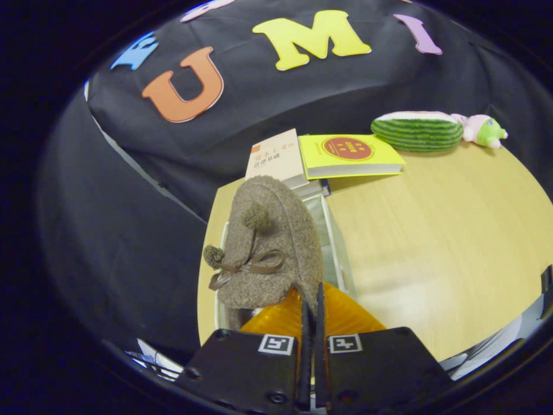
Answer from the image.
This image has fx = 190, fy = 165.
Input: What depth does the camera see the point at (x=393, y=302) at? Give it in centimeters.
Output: That's 24.4 centimeters.
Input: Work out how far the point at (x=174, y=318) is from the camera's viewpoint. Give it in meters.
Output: It's roughly 0.617 meters from the lens.
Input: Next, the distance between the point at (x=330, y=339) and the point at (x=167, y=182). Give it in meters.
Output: Around 0.966 meters, point to point.
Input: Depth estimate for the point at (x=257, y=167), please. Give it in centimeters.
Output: I'd say 51.2 centimeters.
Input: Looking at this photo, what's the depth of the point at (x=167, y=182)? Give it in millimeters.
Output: The camera is 815 millimeters from the point at (x=167, y=182).
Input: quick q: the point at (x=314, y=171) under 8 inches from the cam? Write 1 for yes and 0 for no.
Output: 0
